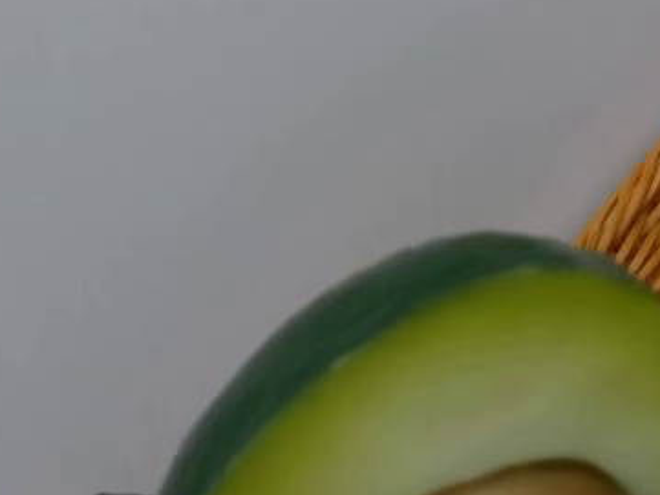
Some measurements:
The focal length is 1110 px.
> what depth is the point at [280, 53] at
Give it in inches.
9.8 inches
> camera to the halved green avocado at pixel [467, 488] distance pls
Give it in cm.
9.0 centimeters
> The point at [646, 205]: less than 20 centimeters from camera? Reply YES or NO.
NO
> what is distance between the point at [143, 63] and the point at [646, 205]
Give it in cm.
13.0 centimeters
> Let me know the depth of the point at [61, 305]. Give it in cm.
23.7 centimeters
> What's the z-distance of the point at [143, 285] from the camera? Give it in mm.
244 millimeters
